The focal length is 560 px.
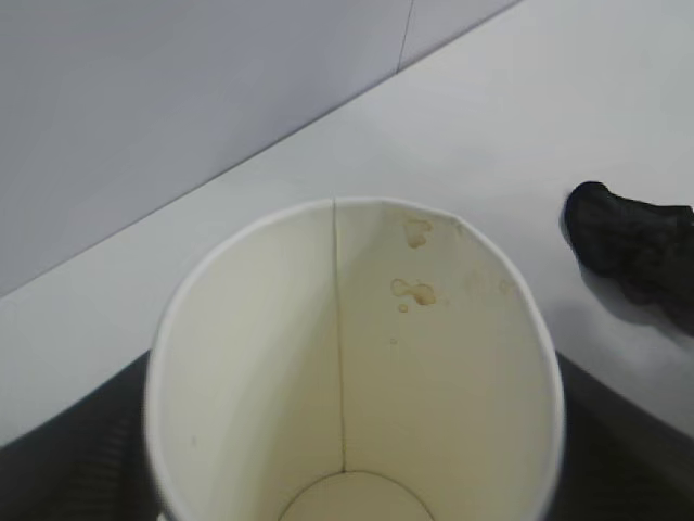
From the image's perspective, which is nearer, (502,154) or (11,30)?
(11,30)

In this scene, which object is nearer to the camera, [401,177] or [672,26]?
[401,177]

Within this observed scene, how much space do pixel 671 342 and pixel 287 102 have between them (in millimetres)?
287

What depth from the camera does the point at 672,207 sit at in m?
0.378

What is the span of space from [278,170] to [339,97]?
0.077 meters

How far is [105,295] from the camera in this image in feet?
1.115

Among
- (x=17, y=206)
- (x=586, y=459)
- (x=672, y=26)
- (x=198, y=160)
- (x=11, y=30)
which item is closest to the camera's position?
(x=586, y=459)

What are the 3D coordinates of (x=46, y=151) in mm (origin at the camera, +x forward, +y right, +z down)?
(277, -151, -46)

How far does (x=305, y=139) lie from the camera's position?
41.7 centimetres

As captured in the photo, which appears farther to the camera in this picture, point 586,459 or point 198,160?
point 198,160

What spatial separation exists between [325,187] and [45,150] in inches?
7.00

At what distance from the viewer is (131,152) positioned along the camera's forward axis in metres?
0.318

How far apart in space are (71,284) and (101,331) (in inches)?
1.57

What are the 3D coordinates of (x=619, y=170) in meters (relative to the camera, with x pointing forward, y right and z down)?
(0.411, 0.194, -0.055)

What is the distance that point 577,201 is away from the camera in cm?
38.7

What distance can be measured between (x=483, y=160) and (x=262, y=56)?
6.90 inches

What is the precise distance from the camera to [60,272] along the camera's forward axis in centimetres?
34.7

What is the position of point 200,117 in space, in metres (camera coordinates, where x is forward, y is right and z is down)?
(0.335, -0.092, -0.077)

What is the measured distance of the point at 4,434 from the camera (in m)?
0.292

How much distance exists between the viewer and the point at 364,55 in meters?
0.406

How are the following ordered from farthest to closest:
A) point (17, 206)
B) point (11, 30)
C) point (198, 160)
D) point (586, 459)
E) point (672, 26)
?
point (672, 26)
point (198, 160)
point (17, 206)
point (11, 30)
point (586, 459)

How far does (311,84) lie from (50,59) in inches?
7.05

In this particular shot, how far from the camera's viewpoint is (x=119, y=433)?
0.286 ft
